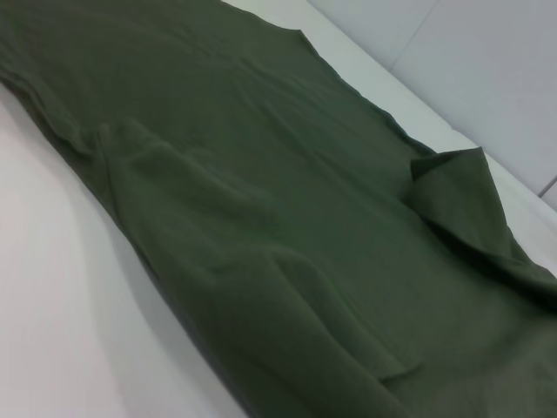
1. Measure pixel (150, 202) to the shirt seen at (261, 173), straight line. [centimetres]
Approximately 13.4 centimetres
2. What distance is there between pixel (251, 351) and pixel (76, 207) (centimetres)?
Approximately 10.7 centimetres
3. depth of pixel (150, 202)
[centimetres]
Approximately 26.0 centimetres
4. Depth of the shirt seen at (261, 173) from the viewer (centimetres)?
Approximately 38.2 centimetres
